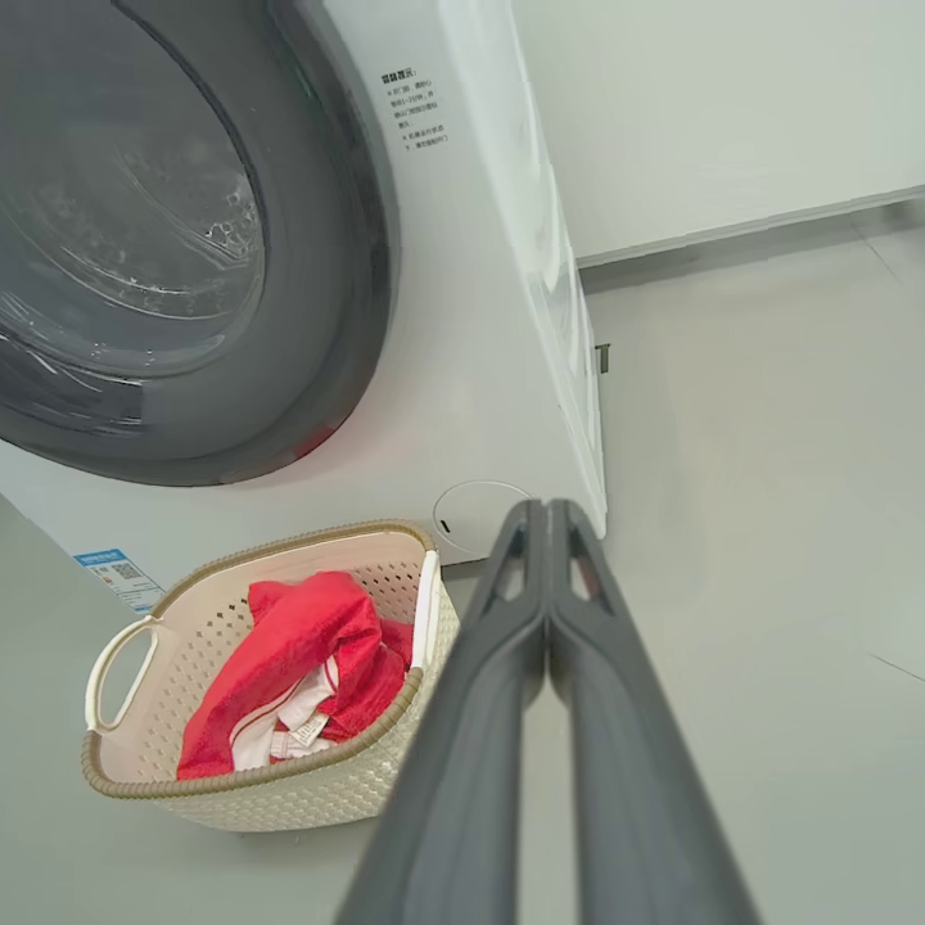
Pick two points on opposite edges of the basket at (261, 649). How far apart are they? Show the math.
Physical size: about 24.1 cm
Edge pixels: (243, 552), (295, 828)
Apparent size = sqrt((295 - 243)^2 + (828 - 552)^2) = 281 px
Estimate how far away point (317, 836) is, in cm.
51.3
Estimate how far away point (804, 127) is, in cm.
90.3
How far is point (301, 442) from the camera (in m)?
0.51
